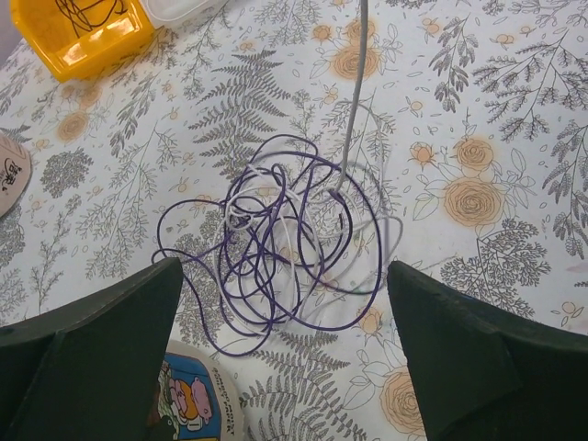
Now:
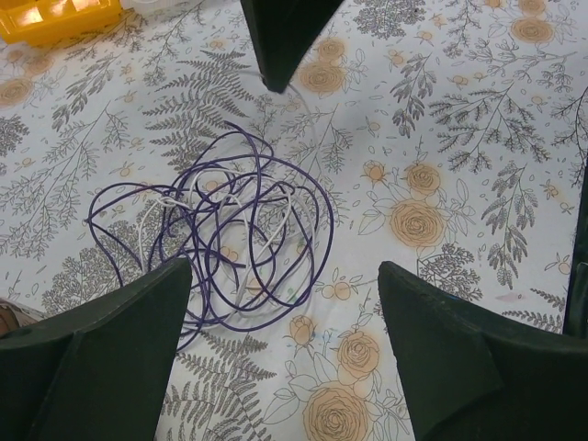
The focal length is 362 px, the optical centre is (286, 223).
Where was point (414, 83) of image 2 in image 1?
[454, 51]
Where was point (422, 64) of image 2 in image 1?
[460, 29]
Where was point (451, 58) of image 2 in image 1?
[492, 15]
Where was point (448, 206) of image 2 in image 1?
[505, 179]
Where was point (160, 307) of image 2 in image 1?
on the gripper
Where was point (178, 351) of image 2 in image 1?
[257, 349]
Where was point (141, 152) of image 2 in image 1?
[194, 166]
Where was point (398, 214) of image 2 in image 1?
[451, 194]
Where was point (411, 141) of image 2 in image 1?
[457, 116]
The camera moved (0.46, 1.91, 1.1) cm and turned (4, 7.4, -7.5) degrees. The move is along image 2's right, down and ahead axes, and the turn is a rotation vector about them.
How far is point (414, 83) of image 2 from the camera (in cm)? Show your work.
Same point in image 1: (454, 51)
Lens distortion: small
Corrected for the turn = (454, 51) rotated by (-4, -7.4, 7.5) degrees = (414, 107)
Disparity in y = 107 - 83 = 24 px
Pixels from centre = 107 - 223 = -116 px
Depth = (focal length * move down - pixels from centre * move ahead) / disparity = (362 * 1.91 - (-116) * 1.1) / 24 = (691.42 - (-127.6)) / 24 = 819.02 / 24 = 34.1 cm
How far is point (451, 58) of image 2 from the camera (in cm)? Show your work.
Same point in image 1: (492, 15)
Lens distortion: small
Corrected for the turn = (492, 15) rotated by (-4, -7.4, 7.5) degrees = (449, 82)
Disparity in y = 82 - 58 = 24 px
Pixels from centre = 82 - 223 = -141 px
Depth = (focal length * move down - pixels from centre * move ahead) / disparity = (362 * 1.91 - (-141) * 1.1) / 24 = (691.42 - (-155.1)) / 24 = 846.52 / 24 = 35.3 cm
